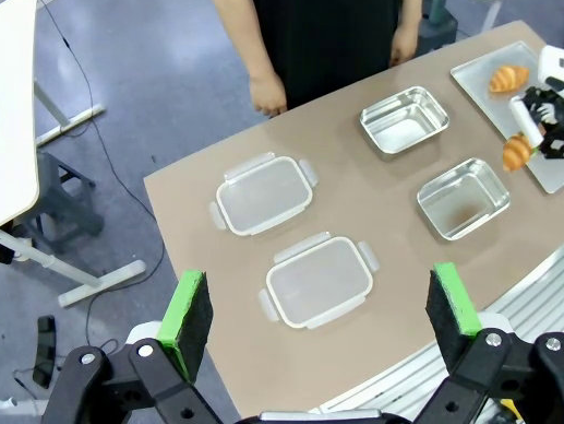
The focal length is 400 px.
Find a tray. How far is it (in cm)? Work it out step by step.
Location: (410, 117)
Endpoints: (370, 137), (437, 102)
Span in pixels = √((437 - 370)² + (137 - 102)²) = 76 px
Physical span ≈ 17.8 cm
Depth = focal length × physical span / span in pixels = 400 × 17.8 / 76 = 93.7 cm
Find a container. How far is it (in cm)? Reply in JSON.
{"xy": [468, 195], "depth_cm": 82.1}
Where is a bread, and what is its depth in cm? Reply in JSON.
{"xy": [510, 79], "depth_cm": 92.4}
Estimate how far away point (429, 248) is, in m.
0.772
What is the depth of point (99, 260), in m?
1.626
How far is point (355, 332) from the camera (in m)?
0.697
